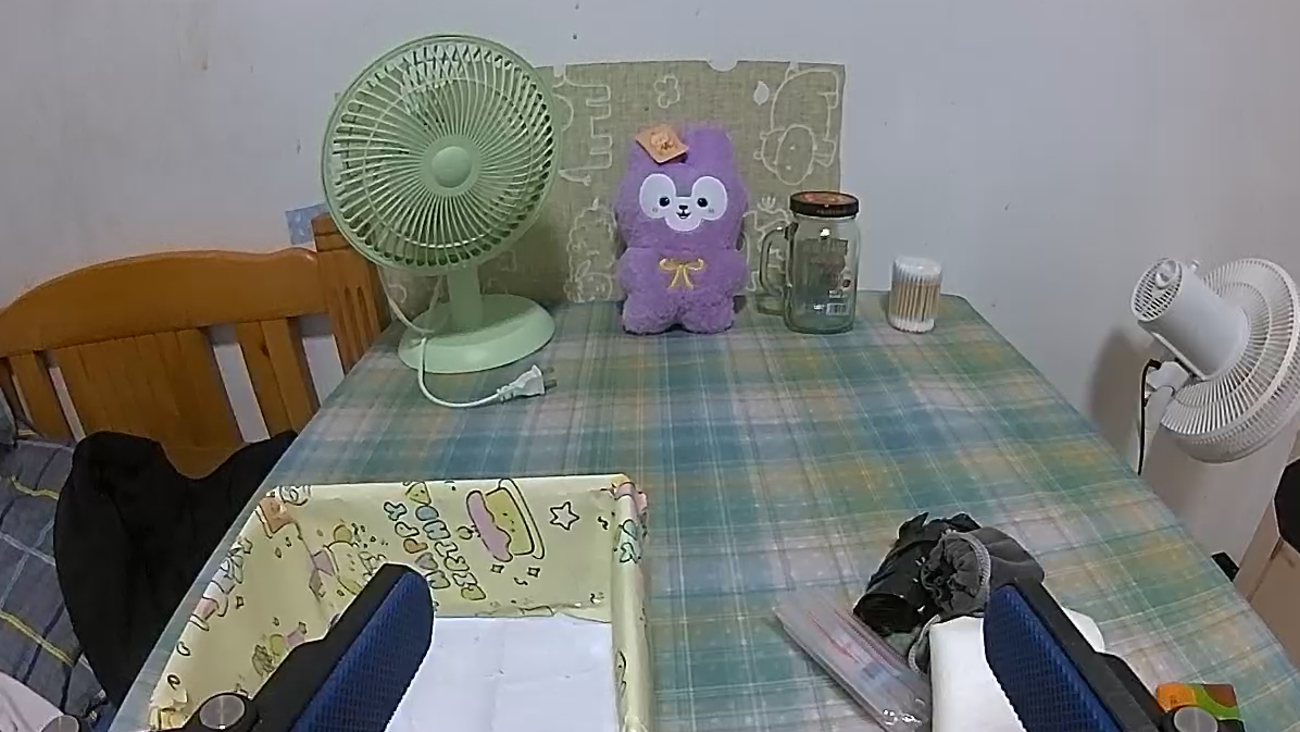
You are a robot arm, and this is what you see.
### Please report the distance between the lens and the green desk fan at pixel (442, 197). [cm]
Looks like 51.5 centimeters.

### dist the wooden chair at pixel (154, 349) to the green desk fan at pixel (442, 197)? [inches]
Around 24.6 inches.

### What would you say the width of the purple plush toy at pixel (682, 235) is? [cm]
Around 13.2 centimeters, I'd say.

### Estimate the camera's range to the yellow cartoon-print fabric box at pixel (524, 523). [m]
About 0.313 meters.

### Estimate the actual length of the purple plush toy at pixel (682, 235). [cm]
Around 21.9 centimeters, longest side.

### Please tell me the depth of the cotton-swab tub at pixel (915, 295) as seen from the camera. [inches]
27.2 inches, roughly.

